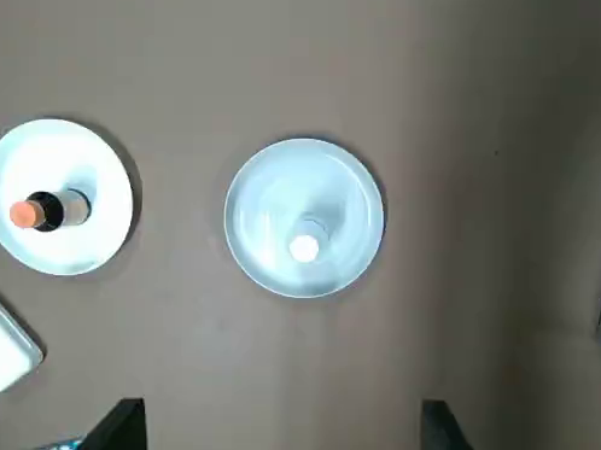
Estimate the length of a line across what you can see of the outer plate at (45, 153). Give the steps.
True size ~ 18.4 cm
Opposite edges: (57, 120), (57, 274)
Apparent size = 274 - 120 = 154 px
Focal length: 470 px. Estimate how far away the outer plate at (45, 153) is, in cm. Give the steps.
Distance = focal length * true size / apparent size = 470 * 18.4 / 154 = 56.2 cm
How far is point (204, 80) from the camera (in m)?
0.54
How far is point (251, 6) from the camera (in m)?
0.52
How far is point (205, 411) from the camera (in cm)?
61.1
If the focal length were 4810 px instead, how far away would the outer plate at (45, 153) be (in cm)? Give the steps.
Distance = focal length * true size / apparent size = 4810 * 18.4 / 154 = 574.7 cm
